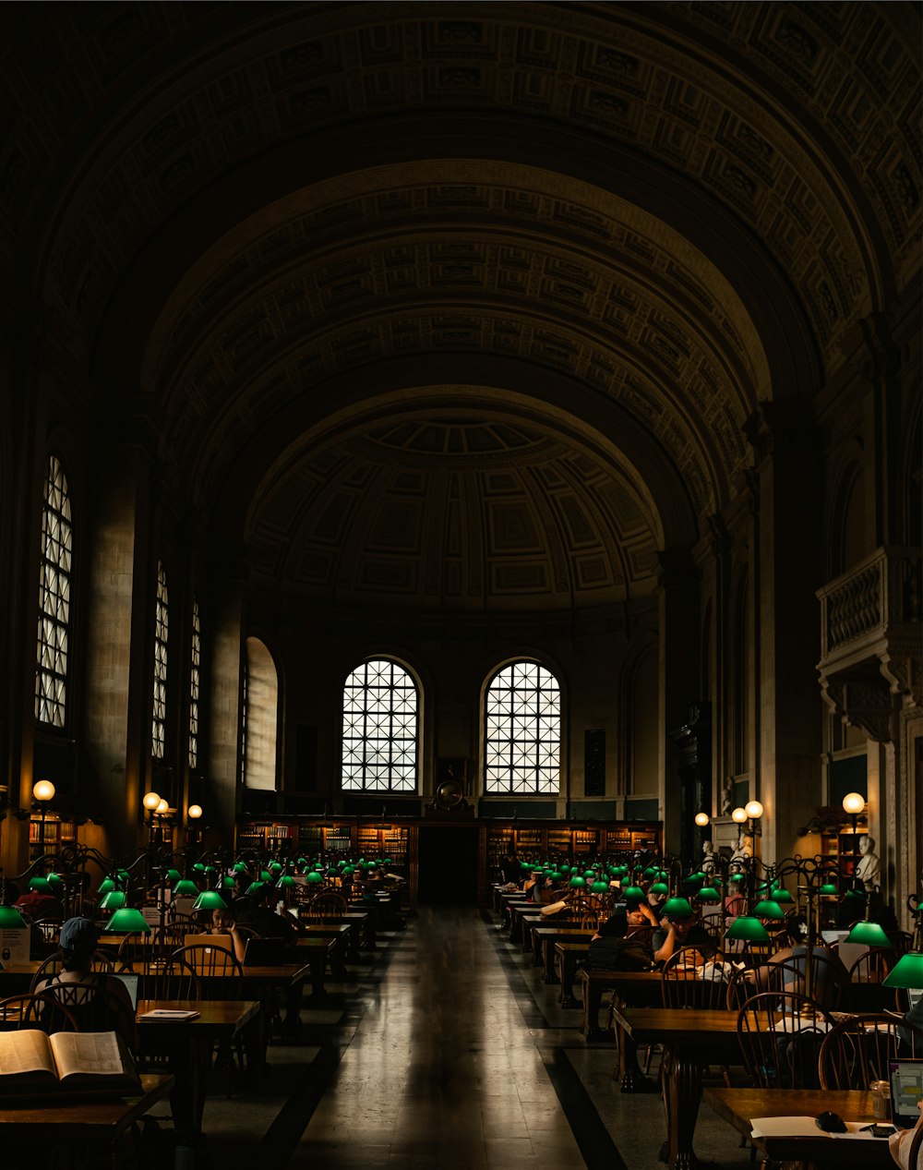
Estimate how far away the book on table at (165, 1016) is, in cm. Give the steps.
Opposite edges: (143, 1013), (198, 1016)
True span ≈ 33.7 cm
Span in pixels = √((198 − 143)² + (1016 − 1013)²) = 55 px
Focal length ≈ 1390 px
Distance = focal length × true span ÷ span in pixels = 1390 × 33.7 ÷ 55 = 851.7 cm
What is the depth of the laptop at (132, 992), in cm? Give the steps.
Opposite edges: (111, 975), (135, 1011)
True span ≈ 24.0 cm
Span in pixels = √((135 − 111)² + (1011 − 975)²) = 43 px
Distance = focal length × true span ÷ span in pixels = 1390 × 24.0 ÷ 43 = 775.8 cm
